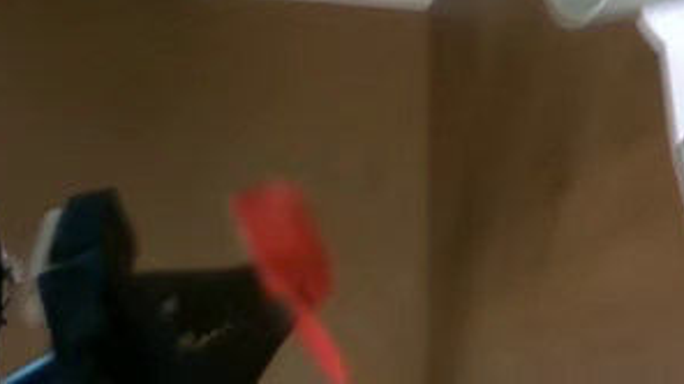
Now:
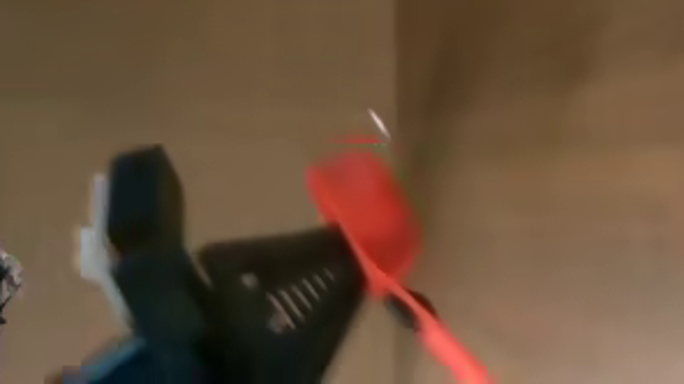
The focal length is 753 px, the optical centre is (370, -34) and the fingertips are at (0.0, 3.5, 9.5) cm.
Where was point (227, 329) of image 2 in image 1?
[139, 342]
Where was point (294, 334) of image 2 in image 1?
[200, 351]
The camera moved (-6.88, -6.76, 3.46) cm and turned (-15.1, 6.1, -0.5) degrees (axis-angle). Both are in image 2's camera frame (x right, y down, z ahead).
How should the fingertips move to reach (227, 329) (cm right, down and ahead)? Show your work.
Same point in image 1: (139, 342)
Lens distortion: small
Without the rotation = (139, 342) rotated by (15.1, -6.1, 0.5) degrees = (71, 125)
Shift in y = 125 - 329 = -204 px
Pixels from centre = 125 - (-34) = 159 px
Depth = (focal length · move down - pixels from centre · move ahead) / shift = (753 · (-6.76) - 159 · 3.46) / (-204) = (-5090.28 - 550.14) / (-204) = -5640.42 / (-204) = 27.6 cm
Right of the camera = (x - centre x) · depth / focal length = (227 - 370) · 27.6 / 753 = -5.2 cm
Down from the camera = (y - centre y) · depth / focal length = (329 - (-34)) · 27.6 / 753 = 13.3 cm
Offset = (right, down, depth) - fingertips = (-5.2, 13.3, 27.6) - (0.0, 3.5, 9.5) = (-5.2, 9.8, 18.1) cm
Would closing now pinch that exact spot? no
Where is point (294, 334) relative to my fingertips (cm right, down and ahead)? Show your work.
Same point in image 1: (200, 351)
Lens distortion: small
Without the rotation = (200, 351) rotated by (15.1, -6.1, 0.5) degrees = (130, 131)
Shift in y = 131 - 334 = -203 px
Pixels from centre = 131 - (-34) = 165 px
Depth = (focal length · move down - pixels from centre · move ahead) / shift = (753 · (-6.76) - 165 · 3.46) / (-203) = (-5090.28 - 570.9) / (-203) = -5661.18 / (-203) = 27.9 cm
Right of the camera = (x - centre x) · depth / focal length = (294 - 370) · 27.9 / 753 = -2.8 cm
Down from the camera = (y - centre y) · depth / focal length = (334 - (-34)) · 27.9 / 753 = 13.6 cm
Offset = (right, down, depth) - fingertips = (-2.8, 13.6, 27.9) - (0.0, 3.5, 9.5) = (-2.8, 10.1, 18.4) cm
Would closing now pinch that exact spot? no
